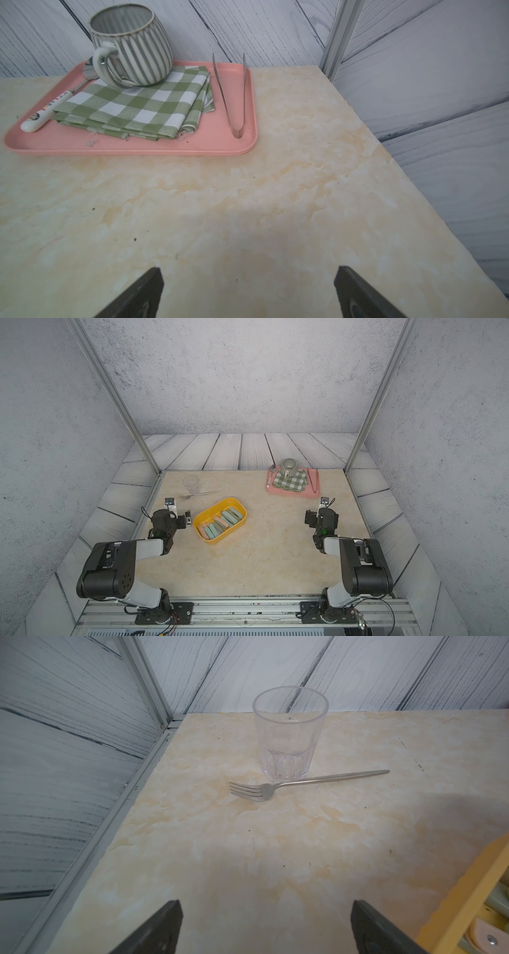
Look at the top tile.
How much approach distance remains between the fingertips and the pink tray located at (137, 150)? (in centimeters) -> 14.0 cm
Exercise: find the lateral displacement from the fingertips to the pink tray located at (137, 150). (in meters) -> Left: 0.140 m
